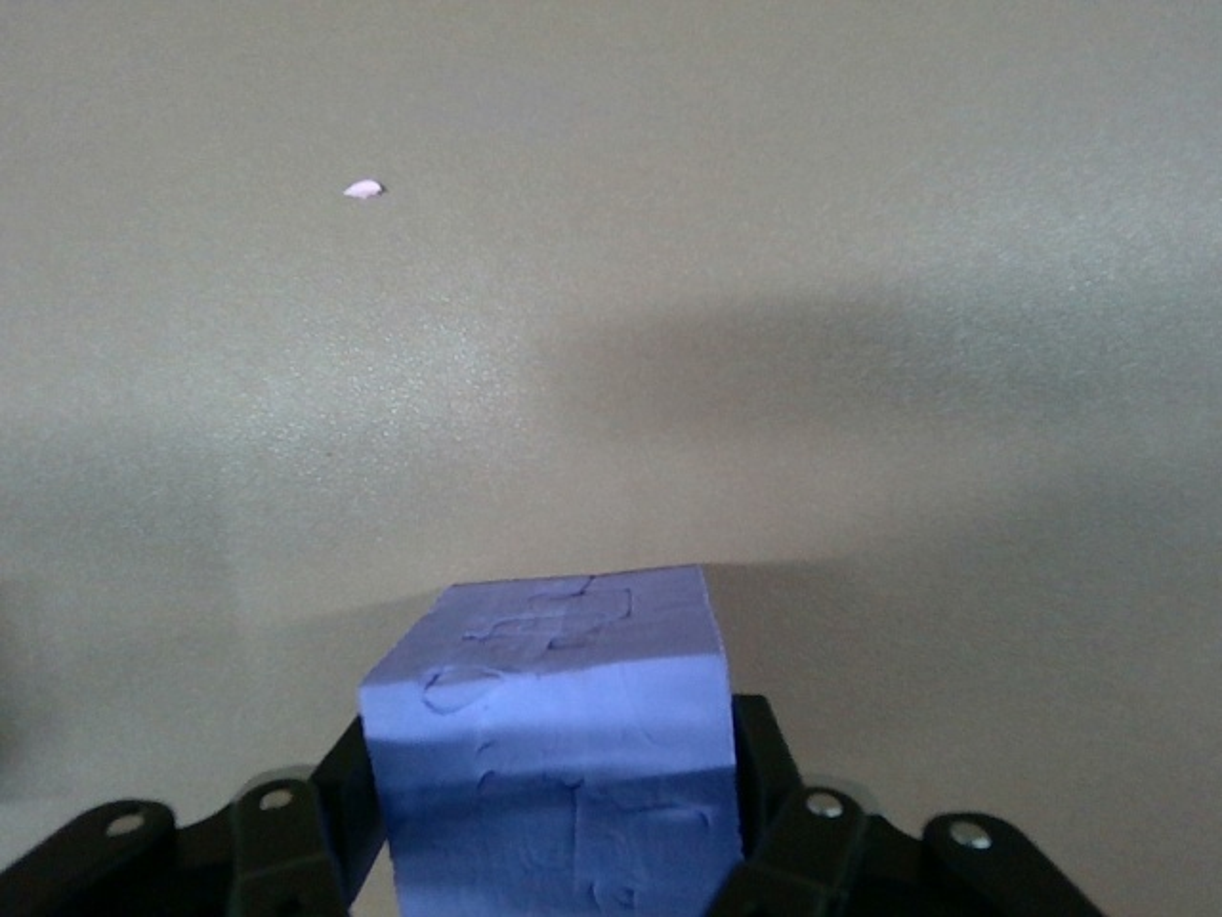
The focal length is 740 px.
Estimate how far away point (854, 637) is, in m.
0.18
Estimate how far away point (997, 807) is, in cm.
18.3
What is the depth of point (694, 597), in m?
0.15
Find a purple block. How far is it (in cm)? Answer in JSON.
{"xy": [548, 726], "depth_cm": 12.3}
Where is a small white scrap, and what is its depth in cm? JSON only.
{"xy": [363, 190], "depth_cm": 17.3}
